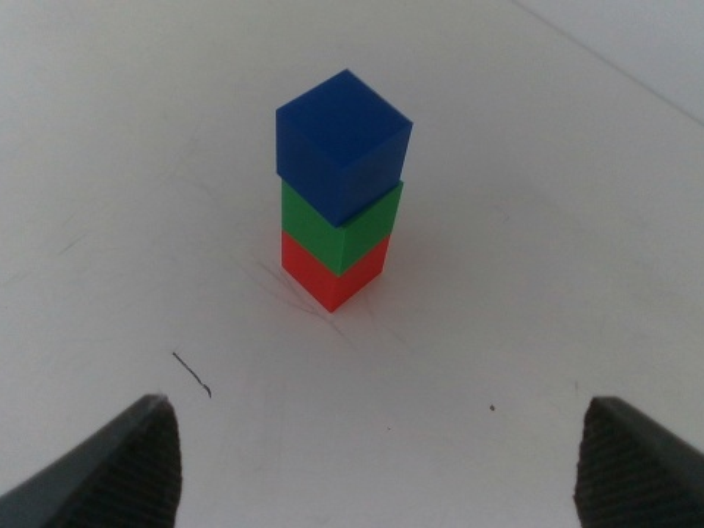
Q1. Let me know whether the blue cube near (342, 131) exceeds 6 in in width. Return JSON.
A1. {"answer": false}

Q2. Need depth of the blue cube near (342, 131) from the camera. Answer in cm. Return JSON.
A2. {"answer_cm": 32.4}

